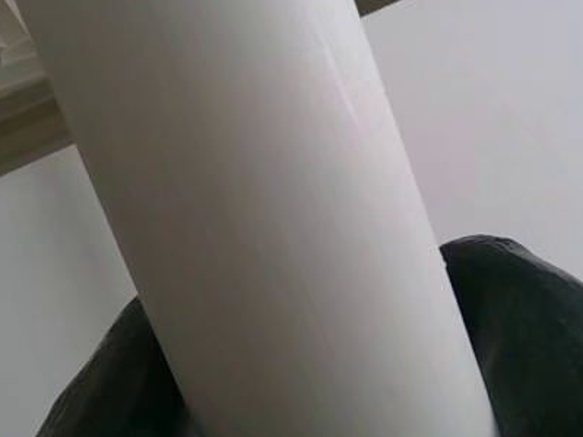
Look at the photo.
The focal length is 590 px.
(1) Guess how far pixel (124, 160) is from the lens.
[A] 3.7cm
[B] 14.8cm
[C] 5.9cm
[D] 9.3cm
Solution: C
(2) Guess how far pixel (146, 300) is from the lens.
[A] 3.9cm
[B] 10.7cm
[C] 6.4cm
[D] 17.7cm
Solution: C
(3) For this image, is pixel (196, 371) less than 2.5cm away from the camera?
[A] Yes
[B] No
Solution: B
